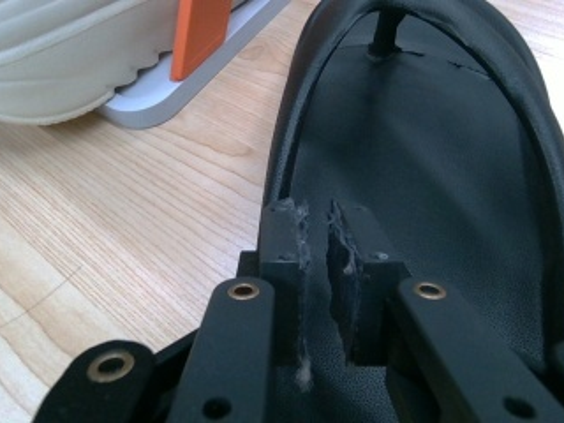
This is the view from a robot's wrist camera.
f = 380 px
Which is farther away in this picture, the point at <506, 205> or the point at <208, 182>? Answer in a sentence.
When the point at <506, 205> and the point at <208, 182> are compared by camera distance, the farther is the point at <208, 182>.
Okay, the point at <328, 171> versus the point at <411, 399>: which one's closer to the camera? Answer in a sentence.
Between the point at <328, 171> and the point at <411, 399>, the lens is nearest to the point at <411, 399>.
Is the point at <312, 131> in excess of 0.4 metres from the lens? Write 1 for yes and 0 for no.
0
Depth to the point at <406, 99>, please. Answer in a sentence.
From the viewpoint of this photo, the point at <406, 99> is 0.172 metres away.
